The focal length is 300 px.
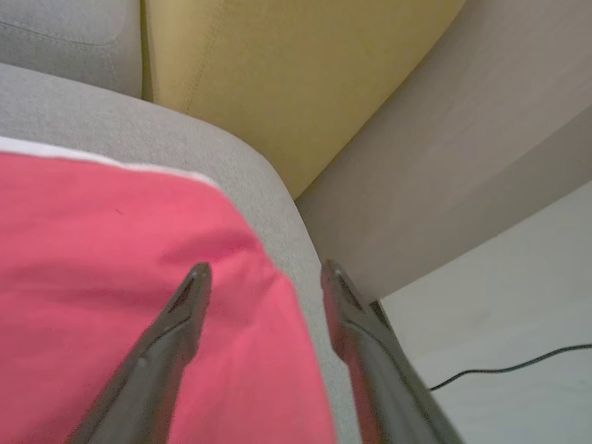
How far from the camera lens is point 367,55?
0.42 metres

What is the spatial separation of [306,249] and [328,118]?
25.8 cm

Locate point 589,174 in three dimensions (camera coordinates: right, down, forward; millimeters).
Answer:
(442, -71, 497)

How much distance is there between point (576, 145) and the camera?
15.85 inches

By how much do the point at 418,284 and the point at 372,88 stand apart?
1.476 feet

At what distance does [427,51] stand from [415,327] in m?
0.55

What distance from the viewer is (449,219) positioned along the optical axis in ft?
1.57

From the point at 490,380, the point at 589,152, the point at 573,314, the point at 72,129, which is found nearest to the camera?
the point at 72,129

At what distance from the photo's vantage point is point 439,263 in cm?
65.3

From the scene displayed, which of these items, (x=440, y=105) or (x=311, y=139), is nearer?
(x=440, y=105)

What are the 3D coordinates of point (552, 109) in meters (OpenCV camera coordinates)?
(0.273, -0.120, 0.355)

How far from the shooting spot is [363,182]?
1.758 ft

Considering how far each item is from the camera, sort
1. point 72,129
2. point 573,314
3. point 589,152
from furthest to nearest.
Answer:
point 573,314 > point 589,152 > point 72,129

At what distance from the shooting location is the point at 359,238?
53.5cm

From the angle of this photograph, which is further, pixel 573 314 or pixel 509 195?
pixel 573 314

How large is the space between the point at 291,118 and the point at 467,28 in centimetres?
25.1

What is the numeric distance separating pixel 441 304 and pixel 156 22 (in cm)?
71.9

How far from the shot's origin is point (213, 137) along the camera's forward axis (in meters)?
0.32

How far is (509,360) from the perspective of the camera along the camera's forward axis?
1.885ft

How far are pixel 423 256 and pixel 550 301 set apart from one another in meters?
0.21

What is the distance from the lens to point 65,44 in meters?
0.32

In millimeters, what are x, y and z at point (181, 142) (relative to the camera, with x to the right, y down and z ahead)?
(-107, -75, 281)

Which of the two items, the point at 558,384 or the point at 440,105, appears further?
the point at 558,384
